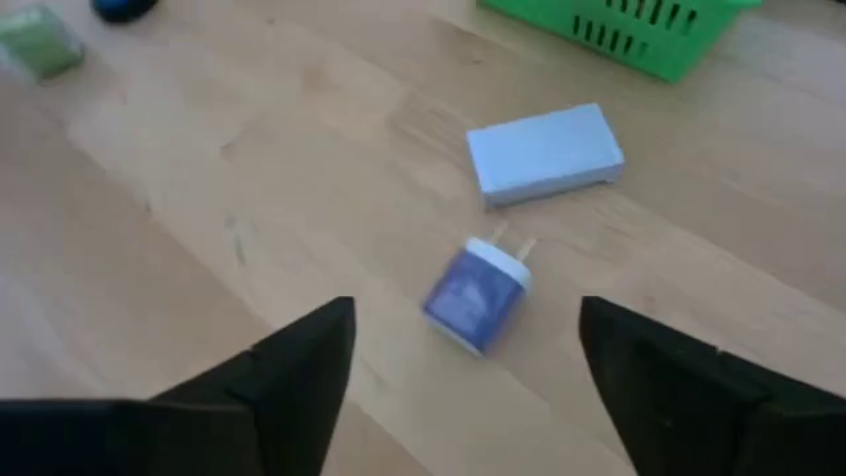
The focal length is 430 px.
**To push the green block at <40, 46> toward the pale blue block at <545, 154>, should I put my hand on the right or left side of the green block at <40, 46>, as seen from the camera?
A) left B) right**
A)

**Of the green block at <40, 46> and the pale blue block at <545, 154>, how many sit further left in the photo than the pale blue block at <545, 154>: none or one?
A) one B) none**
A)

**After a quarter turn clockwise of the image, which of the green block at <40, 46> or the pale blue block at <545, 154> lies closer to the left edge?
A) the pale blue block B) the green block**
A)

